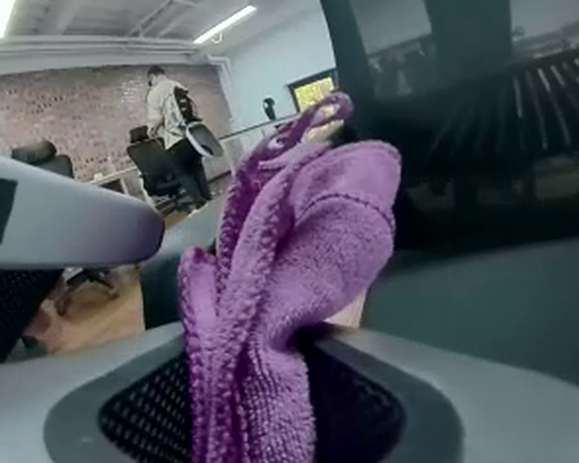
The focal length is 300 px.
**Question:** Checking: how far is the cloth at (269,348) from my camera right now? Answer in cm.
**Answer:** 7.9 cm

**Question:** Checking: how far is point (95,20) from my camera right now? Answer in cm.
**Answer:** 278.7 cm

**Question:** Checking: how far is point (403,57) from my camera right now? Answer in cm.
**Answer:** 32.2 cm

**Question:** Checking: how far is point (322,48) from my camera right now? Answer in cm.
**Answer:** 441.9 cm

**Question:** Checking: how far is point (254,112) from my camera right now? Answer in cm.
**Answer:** 549.9 cm

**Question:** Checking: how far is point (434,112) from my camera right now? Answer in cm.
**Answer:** 31.9 cm

